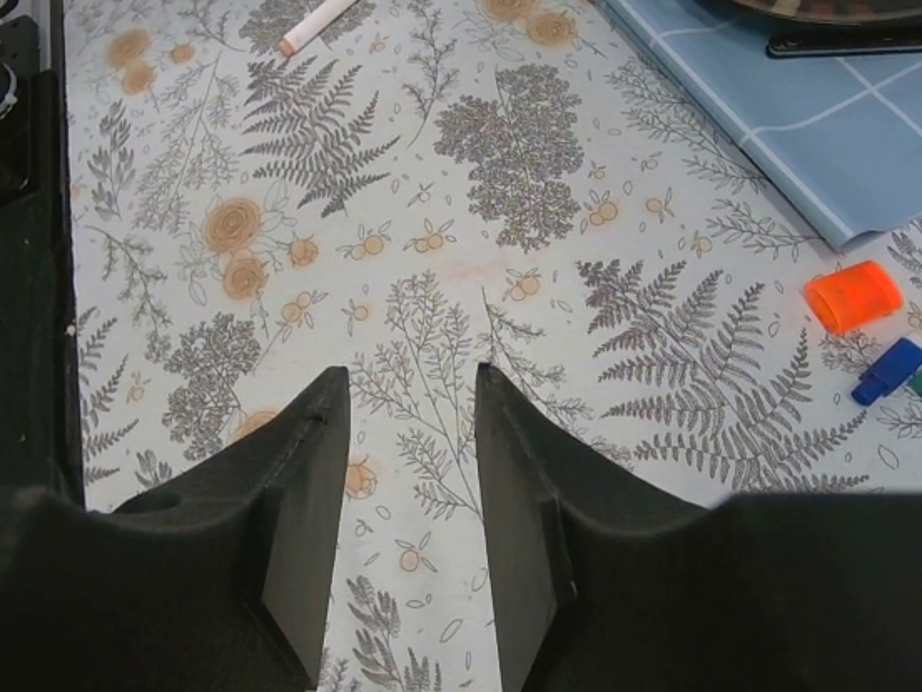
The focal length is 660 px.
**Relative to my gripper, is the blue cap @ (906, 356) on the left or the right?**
right

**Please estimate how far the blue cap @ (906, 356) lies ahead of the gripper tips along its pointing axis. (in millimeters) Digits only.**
80

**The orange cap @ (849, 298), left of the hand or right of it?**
right

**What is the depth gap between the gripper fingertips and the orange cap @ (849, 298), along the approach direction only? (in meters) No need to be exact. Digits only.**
0.11

